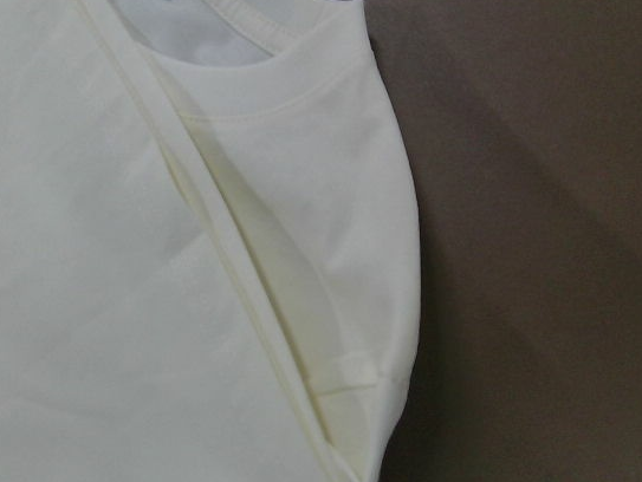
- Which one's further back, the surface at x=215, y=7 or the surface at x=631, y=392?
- The surface at x=215, y=7, by depth.
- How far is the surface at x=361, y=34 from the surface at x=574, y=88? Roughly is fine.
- Roughly 8 centimetres in a straight line.
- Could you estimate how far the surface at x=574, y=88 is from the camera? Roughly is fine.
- 20 centimetres from the camera.
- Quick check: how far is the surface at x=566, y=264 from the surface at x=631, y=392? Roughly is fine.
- Around 5 centimetres.
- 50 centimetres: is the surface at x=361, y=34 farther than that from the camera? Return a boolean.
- false
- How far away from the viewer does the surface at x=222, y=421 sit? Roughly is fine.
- 22 centimetres, roughly.
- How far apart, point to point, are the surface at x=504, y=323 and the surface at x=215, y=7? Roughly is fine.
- Estimated: 17 centimetres.
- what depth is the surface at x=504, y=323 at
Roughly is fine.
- It's about 20 centimetres away.
